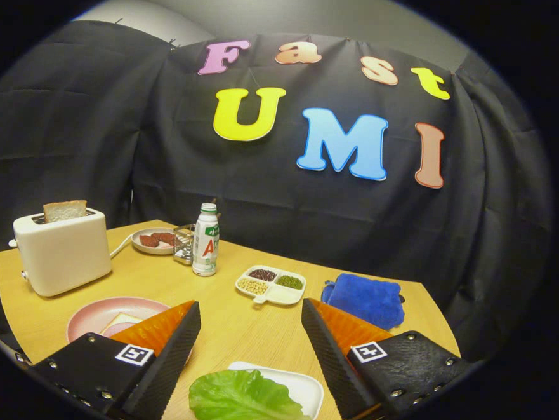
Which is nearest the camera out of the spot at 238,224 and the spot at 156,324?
the spot at 156,324
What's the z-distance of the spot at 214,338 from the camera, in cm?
24.4 cm
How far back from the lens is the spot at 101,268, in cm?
28.9 cm
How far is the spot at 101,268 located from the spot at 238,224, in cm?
48.0 cm
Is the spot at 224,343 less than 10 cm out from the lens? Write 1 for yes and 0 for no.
0
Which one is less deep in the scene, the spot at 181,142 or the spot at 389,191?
the spot at 389,191
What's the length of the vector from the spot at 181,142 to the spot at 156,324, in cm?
82.5 cm
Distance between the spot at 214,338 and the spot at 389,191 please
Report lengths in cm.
61.9 cm
